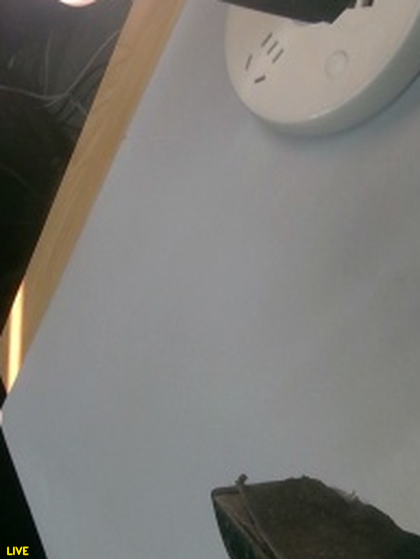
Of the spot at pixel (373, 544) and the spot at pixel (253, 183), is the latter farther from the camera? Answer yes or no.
Yes.
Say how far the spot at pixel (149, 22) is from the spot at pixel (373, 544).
42.6 cm.
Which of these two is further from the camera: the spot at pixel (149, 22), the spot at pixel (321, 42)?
The spot at pixel (149, 22).
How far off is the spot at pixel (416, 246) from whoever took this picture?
22.3 cm.
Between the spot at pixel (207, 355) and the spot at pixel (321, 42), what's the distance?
19.5 cm.
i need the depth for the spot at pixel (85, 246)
43.3 cm.
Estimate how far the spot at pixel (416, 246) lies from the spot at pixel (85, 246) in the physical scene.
29.8 cm.
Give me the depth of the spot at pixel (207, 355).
32.0 cm.
